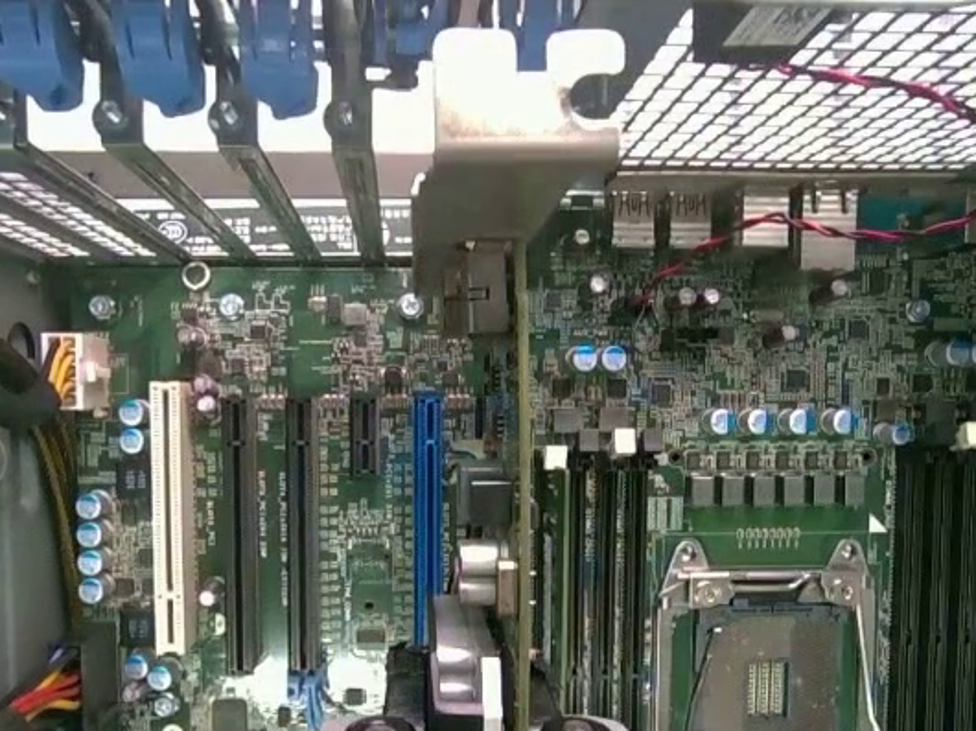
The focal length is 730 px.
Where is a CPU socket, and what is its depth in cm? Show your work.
Position in the image: (766, 667)
Opposite edges: (652, 666), (873, 666)
Apparent span = 873 − 652 = 221 px
Real span ≈ 7.4 cm
Distance = focal length × real span ÷ apparent span = 730 × 7.4 ÷ 221 = 24.4 cm
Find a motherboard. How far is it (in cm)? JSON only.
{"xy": [385, 566], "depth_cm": 24.0}
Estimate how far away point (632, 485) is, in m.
0.237
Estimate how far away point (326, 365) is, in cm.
23.7
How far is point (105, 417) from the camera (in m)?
0.235
